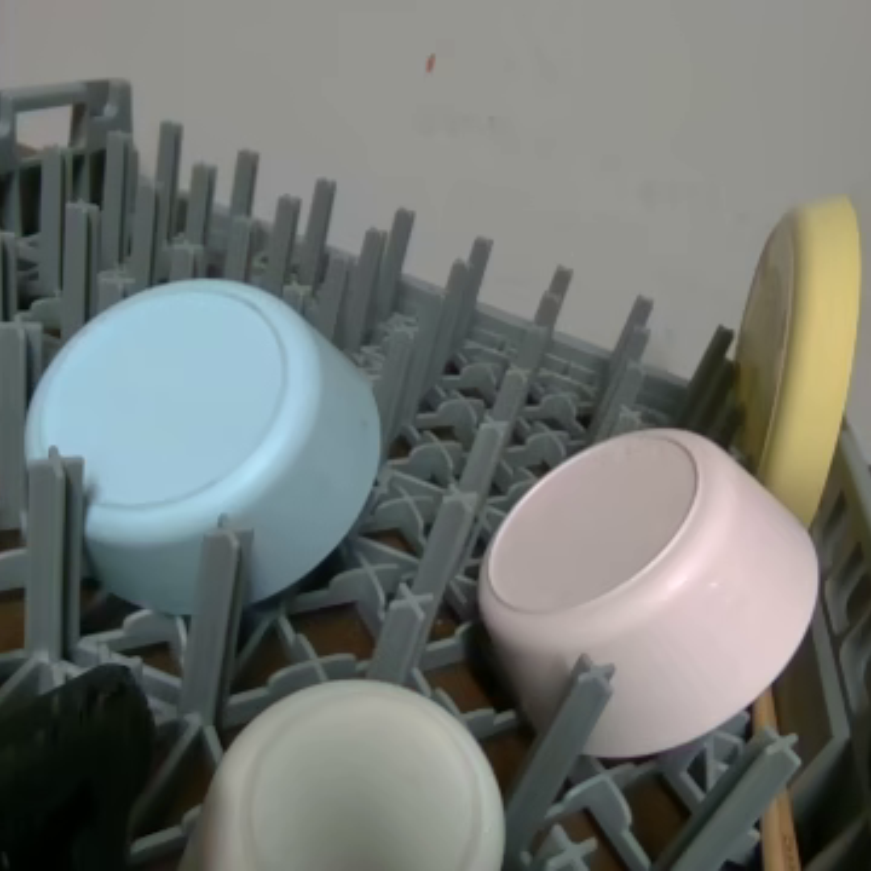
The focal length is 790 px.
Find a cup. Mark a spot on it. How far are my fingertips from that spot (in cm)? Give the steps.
Where the fingertips would meet: pixel (491, 714), depth ≈ 9.5 cm
Cup: pixel (354, 780), depth ≈ 15.1 cm
Ahead = object depth − fingertip depth = 15.1 − 9.5 = 5.6 cm
Right of the fingertips ≈ -2.7 cm
Down from the fingertips ≈ 3.3 cm
Straight-line distance = √(ahead² + right² + down²) = √(5.6² + (-2.7)² + 3.3²) = 7.0 cm
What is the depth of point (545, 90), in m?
0.550
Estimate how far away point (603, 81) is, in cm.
53.9
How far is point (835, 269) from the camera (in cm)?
30.7
